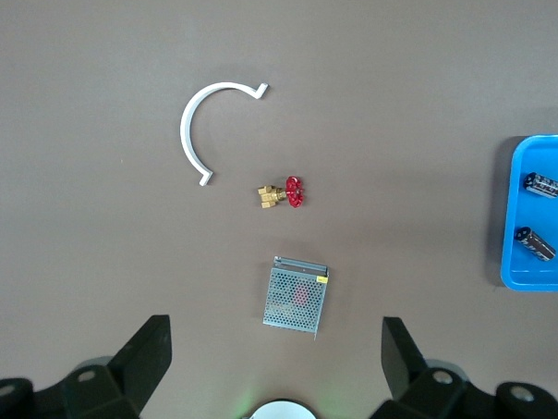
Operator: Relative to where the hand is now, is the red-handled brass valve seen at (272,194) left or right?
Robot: left
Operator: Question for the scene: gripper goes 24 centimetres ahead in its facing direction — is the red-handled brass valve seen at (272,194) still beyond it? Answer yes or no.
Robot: Yes.
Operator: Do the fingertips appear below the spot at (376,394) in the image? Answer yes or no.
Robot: No.
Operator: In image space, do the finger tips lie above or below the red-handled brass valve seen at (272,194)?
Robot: Below.
